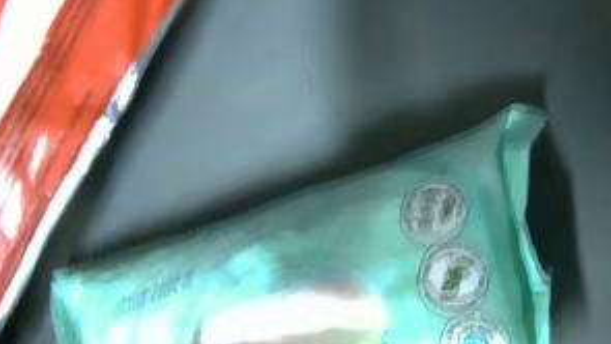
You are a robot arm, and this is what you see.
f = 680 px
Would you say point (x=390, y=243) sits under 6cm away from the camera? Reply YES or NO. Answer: NO
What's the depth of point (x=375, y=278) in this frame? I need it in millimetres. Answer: 136
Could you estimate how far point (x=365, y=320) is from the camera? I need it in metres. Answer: 0.136
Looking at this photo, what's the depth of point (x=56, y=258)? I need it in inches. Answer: 7.5
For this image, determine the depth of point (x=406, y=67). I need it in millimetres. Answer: 163
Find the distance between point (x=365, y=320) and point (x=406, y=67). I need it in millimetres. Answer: 63
